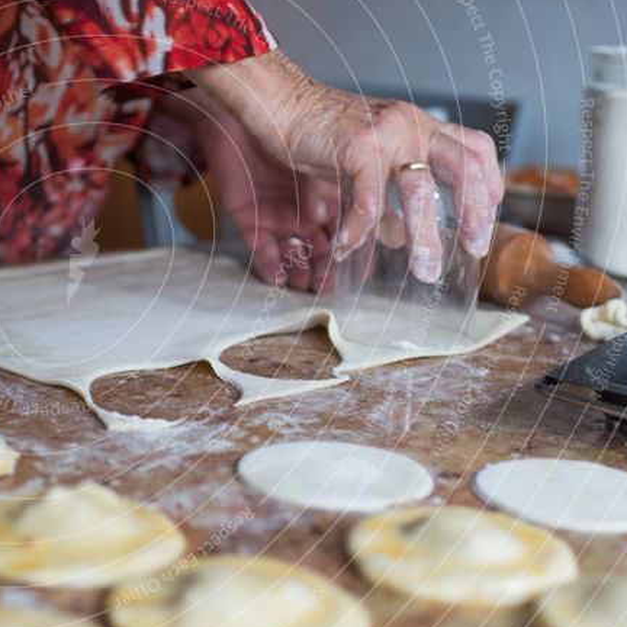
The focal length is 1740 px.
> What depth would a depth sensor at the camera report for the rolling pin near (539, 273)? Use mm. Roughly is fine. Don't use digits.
One thousand one hundred forty millimetres.
